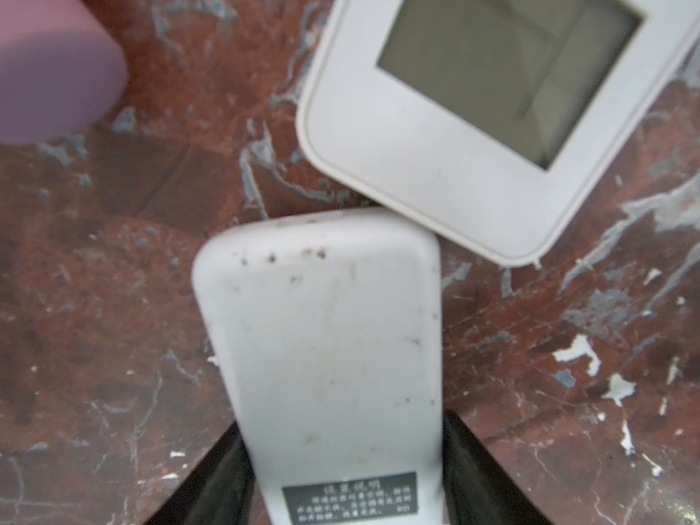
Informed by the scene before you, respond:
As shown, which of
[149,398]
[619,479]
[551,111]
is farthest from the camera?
[619,479]

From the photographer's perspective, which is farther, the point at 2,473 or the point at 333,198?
the point at 2,473

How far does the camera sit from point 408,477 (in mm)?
80

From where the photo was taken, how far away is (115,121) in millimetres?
64

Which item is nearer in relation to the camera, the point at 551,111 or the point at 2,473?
the point at 551,111

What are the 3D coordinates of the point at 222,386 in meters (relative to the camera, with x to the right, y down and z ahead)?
(-0.039, 0.036, 0.091)

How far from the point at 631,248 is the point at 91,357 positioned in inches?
6.04

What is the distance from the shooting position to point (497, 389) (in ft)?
0.309

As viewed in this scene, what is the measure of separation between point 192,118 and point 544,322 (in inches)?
4.10

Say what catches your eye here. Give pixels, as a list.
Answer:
- white remote control [326, 318]

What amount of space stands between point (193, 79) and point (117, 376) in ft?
0.267

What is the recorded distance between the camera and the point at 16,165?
66 mm

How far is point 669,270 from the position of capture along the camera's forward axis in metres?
0.081

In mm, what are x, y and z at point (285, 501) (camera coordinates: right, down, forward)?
(-18, 63, 83)

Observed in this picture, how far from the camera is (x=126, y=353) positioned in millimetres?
85

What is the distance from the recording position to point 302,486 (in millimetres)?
81

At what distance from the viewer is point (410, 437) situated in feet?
0.245

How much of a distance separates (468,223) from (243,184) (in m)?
0.051
